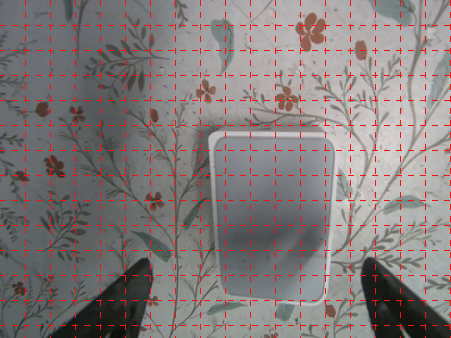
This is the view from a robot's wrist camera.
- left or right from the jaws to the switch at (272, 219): right
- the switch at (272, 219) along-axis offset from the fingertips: 3.1 centimetres
